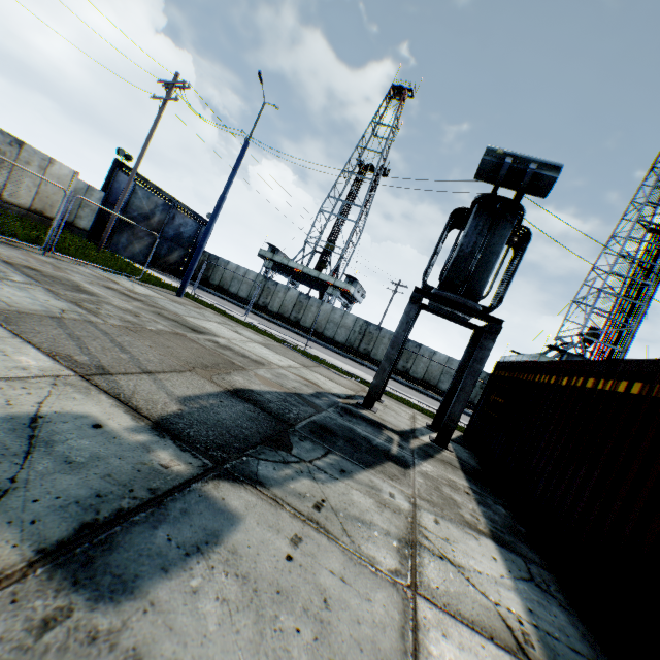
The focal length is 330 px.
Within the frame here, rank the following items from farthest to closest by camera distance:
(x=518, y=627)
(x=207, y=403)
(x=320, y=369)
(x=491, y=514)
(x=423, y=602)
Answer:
(x=320, y=369), (x=491, y=514), (x=207, y=403), (x=518, y=627), (x=423, y=602)

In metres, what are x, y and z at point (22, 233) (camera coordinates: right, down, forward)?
(-10.51, -3.29, 11.27)

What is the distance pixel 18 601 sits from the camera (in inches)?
57.5

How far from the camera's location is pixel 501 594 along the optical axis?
3.18 m

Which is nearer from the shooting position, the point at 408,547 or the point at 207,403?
the point at 408,547

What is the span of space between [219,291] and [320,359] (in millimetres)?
22217

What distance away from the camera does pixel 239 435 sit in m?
4.03

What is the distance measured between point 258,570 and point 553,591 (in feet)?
11.7

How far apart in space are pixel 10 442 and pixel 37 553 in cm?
104

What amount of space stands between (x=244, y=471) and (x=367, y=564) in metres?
1.39

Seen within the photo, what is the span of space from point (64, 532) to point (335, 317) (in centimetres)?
2876

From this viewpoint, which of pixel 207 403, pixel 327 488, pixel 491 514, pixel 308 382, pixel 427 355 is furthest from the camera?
pixel 427 355

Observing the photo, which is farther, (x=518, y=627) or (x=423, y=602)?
(x=518, y=627)

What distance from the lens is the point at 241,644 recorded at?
170 centimetres

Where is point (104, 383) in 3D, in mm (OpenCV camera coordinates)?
(-2606, 614, 3816)

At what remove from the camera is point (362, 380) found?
15.1m

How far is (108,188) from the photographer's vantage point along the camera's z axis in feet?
74.7

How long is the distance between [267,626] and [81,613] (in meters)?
0.93

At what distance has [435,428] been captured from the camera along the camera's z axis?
415 inches

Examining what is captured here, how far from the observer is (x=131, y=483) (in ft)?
8.07

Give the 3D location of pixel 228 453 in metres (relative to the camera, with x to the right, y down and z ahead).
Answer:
(-1.08, 1.31, 3.50)

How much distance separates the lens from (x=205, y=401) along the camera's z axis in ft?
15.1

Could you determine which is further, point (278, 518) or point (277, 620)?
point (278, 518)
